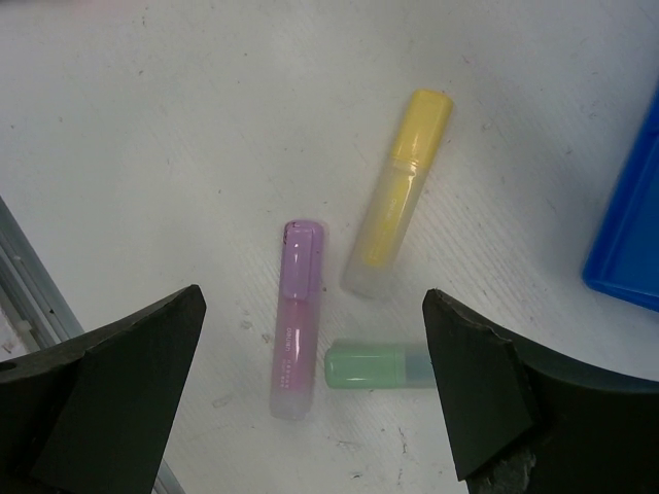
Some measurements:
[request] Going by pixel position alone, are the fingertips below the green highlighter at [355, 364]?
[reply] no
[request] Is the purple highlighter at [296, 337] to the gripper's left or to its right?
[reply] left
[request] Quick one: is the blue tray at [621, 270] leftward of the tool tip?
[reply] no
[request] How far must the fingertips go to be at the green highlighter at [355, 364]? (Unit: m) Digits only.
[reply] 0.093
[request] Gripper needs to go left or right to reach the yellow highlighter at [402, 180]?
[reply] right
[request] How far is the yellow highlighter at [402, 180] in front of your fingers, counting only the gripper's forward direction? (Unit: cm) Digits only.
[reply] 8.8
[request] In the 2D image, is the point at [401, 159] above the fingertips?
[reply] yes
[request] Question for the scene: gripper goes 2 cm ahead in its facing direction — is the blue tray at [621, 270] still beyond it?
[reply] yes
